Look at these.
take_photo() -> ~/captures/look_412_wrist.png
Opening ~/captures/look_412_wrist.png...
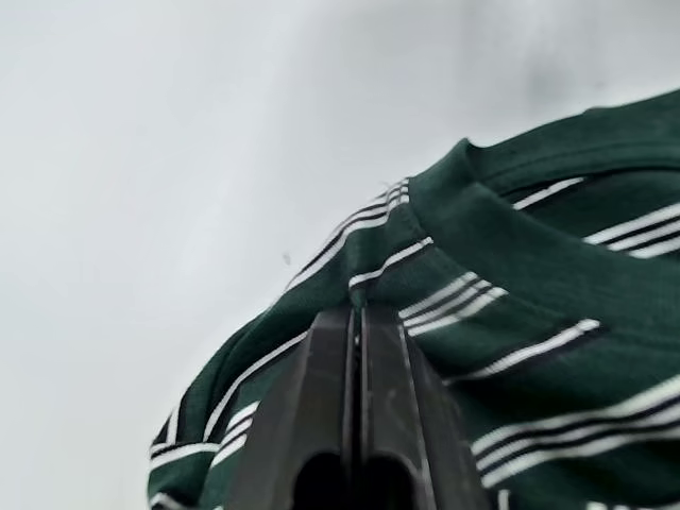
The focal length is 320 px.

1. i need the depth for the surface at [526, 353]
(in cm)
9.0
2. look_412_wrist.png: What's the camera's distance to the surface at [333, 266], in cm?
10.3
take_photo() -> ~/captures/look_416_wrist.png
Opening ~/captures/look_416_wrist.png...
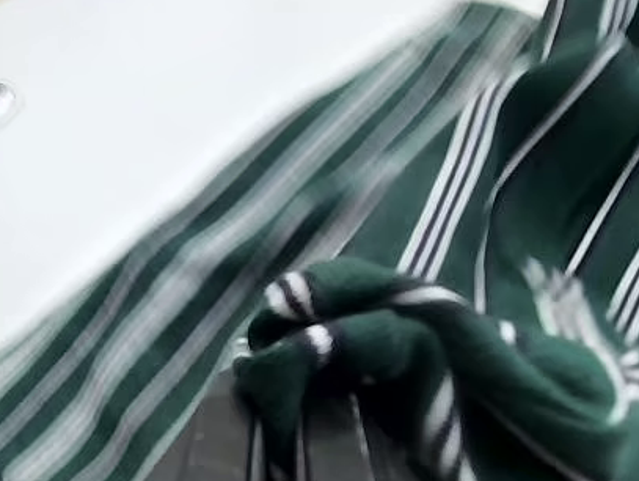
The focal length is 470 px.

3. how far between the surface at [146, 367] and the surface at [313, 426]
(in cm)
10.9
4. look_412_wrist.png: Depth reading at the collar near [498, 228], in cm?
9.7
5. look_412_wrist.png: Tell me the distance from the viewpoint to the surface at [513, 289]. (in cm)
9.4
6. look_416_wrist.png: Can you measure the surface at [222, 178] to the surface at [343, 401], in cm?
17.1
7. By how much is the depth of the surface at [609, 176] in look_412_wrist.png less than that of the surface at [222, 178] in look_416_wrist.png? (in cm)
12.5
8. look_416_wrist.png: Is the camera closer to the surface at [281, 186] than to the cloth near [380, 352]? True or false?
False
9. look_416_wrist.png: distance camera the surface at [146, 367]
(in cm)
15.4
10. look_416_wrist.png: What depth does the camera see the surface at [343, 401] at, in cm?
6.9
